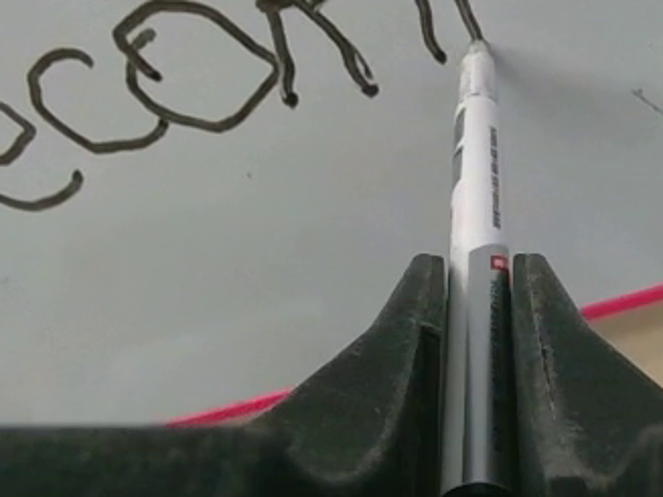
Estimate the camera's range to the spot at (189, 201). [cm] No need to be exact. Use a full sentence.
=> Seen from the camera, the spot at (189, 201) lies at a depth of 24 centimetres.
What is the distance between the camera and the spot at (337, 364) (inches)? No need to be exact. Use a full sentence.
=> The z-distance from the camera to the spot at (337, 364) is 4 inches.
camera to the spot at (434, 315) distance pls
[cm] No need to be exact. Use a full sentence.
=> From the viewpoint of this photo, the spot at (434, 315) is 11 centimetres away.
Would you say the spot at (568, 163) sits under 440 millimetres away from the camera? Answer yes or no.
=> Yes.
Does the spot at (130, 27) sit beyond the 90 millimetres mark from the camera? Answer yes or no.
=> Yes.
